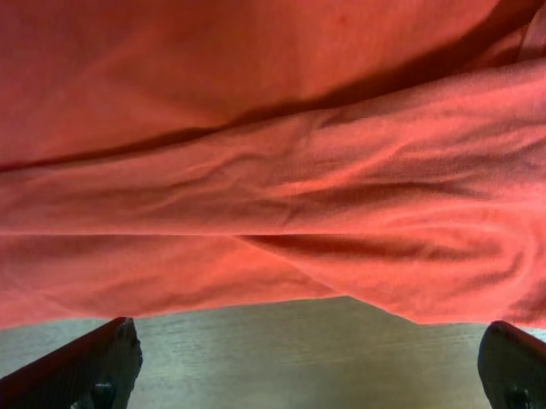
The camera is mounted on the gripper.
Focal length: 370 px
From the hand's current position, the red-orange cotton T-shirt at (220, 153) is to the left.
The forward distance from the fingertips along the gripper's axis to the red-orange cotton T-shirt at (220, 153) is 11.7 cm.
